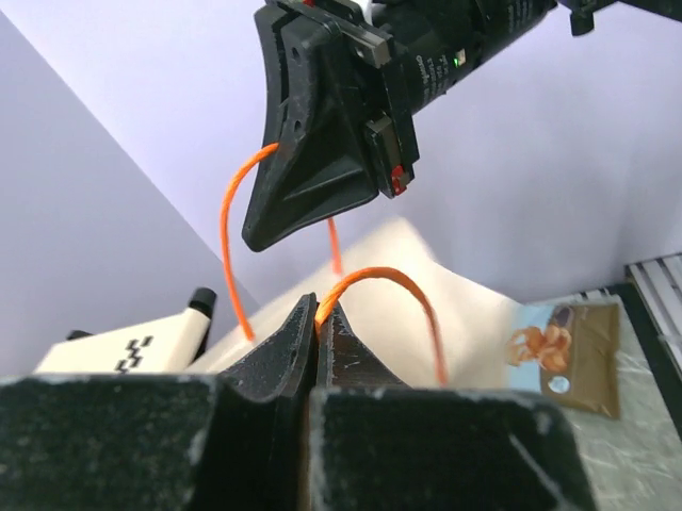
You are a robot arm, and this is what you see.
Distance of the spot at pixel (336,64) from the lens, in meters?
0.172 m

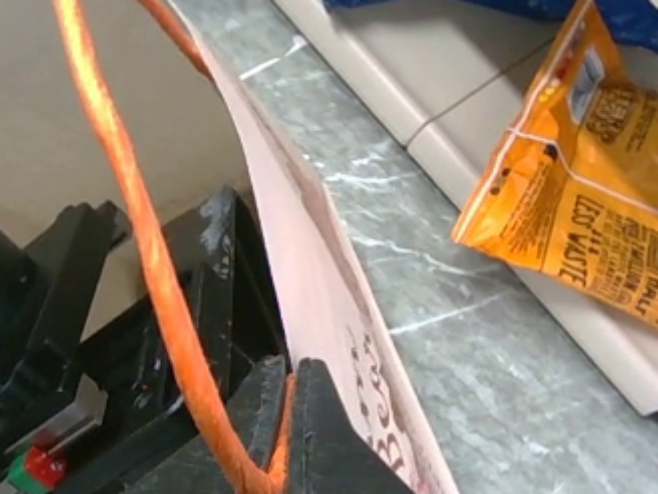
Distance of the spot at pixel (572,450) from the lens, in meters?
0.477 m

